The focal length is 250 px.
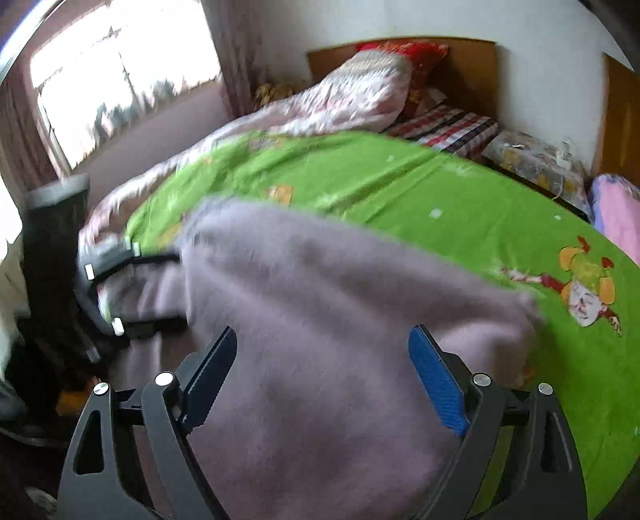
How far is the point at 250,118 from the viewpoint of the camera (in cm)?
111.2

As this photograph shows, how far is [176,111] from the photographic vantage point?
1519 mm

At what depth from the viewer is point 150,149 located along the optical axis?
60.08 inches

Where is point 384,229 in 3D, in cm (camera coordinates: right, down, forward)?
(6.1, -3.7, 23.8)

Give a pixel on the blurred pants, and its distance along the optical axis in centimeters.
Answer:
(340, 320), 12.8 centimeters

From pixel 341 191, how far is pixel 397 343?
8.81 inches

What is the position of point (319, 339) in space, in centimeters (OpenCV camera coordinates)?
(-0.1, 3.6, 12.2)

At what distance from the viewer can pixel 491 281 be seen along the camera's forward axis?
0.171m

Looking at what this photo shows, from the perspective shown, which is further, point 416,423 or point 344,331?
point 344,331

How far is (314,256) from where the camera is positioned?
0.505ft

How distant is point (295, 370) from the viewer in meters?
0.113

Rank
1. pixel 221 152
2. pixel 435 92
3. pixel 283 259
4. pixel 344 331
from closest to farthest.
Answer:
pixel 344 331, pixel 283 259, pixel 221 152, pixel 435 92

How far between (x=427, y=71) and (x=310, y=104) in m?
0.675

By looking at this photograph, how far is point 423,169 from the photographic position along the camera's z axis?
1.010ft

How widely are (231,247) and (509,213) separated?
291 millimetres

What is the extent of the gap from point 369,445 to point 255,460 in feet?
0.174

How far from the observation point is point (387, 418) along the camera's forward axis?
0.095m

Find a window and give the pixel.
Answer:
(112, 80)

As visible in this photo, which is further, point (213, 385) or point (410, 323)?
point (410, 323)
